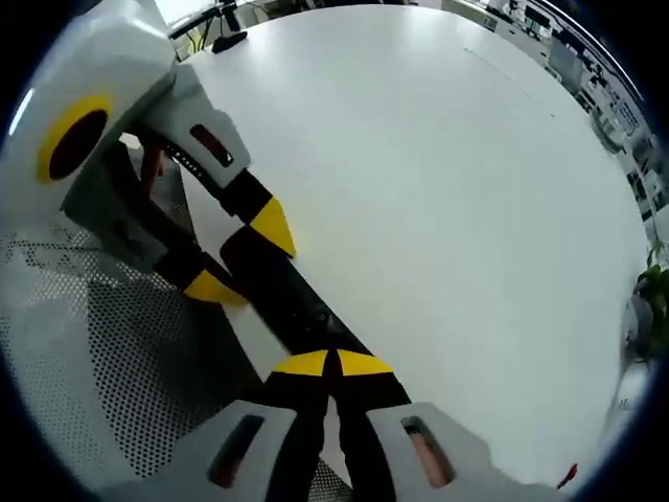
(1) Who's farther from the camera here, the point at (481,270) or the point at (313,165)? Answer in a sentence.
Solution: In terms of distance to the camera, between the point at (481,270) and the point at (313,165) the larger belongs to the point at (313,165).
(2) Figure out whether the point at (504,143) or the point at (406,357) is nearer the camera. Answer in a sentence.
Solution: Of the point at (504,143) and the point at (406,357), the one nearer the lens is the point at (406,357).
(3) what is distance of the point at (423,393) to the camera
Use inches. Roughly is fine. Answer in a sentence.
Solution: The point at (423,393) lies at roughly 5 inches from the camera.
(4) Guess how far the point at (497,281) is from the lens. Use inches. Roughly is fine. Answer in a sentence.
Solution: From the lens, the point at (497,281) is about 5 inches away.
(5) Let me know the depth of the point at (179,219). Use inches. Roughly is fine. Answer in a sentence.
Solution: In this image, the depth of the point at (179,219) is roughly 6 inches.
